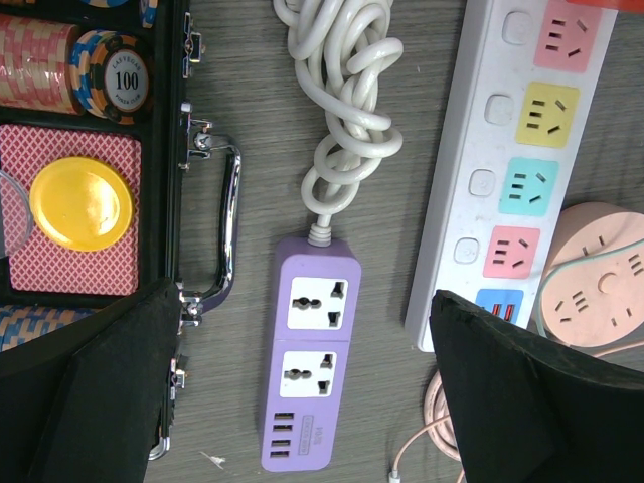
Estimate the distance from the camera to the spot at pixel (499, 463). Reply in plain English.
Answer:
Around 0.091 meters.
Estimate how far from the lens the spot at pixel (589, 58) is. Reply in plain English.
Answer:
Roughly 0.245 meters from the viewpoint.
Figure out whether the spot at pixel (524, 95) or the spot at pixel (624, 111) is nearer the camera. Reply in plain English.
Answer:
The spot at pixel (524, 95) is closest.
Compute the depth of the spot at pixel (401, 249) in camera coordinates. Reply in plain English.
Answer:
Maybe 0.294 meters.
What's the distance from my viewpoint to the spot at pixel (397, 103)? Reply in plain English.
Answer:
About 0.263 meters.
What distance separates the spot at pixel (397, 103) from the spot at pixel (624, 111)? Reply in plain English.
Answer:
Just about 0.160 meters.
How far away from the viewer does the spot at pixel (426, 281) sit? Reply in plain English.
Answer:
That's 0.279 meters.
